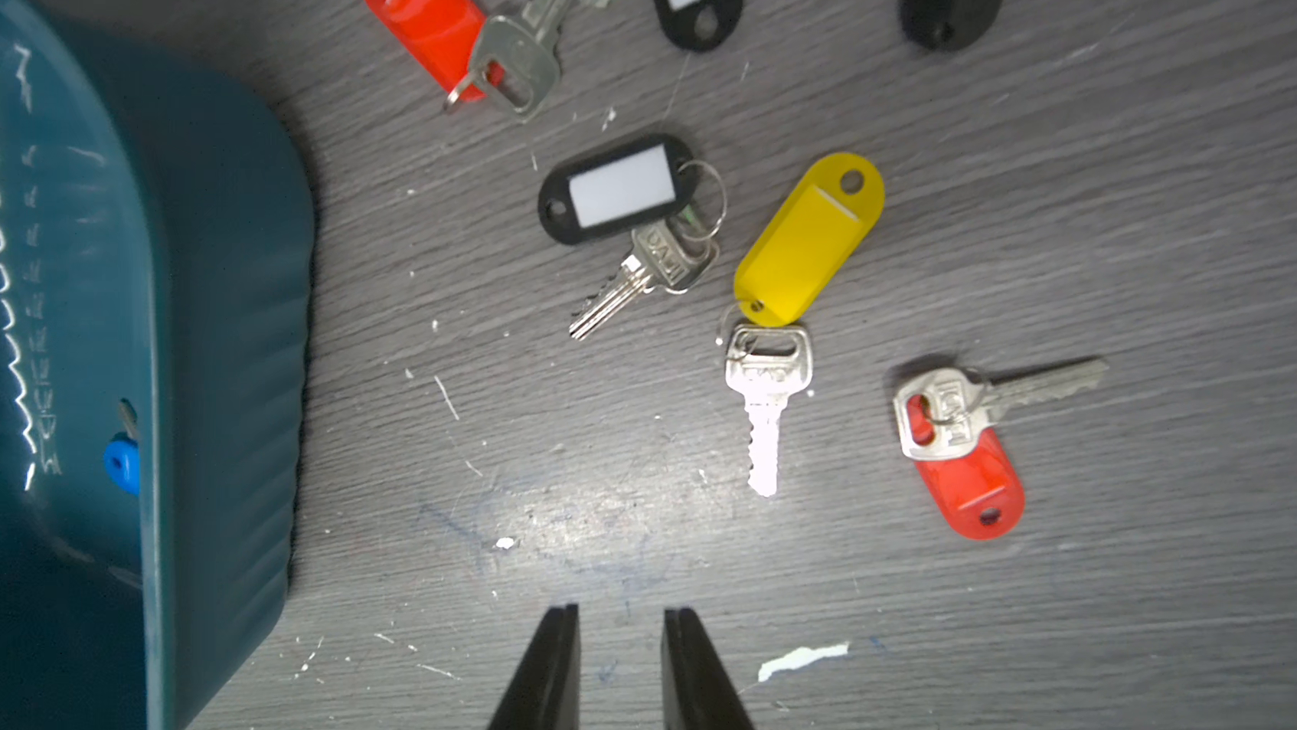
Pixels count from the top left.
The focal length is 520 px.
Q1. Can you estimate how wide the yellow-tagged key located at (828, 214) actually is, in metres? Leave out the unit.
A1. 0.022

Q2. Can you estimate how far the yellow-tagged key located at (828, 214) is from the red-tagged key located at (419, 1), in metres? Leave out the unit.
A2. 0.128

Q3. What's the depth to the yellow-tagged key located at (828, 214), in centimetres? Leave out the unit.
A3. 14.0

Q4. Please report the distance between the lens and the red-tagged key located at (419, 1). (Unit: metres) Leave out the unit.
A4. 0.148

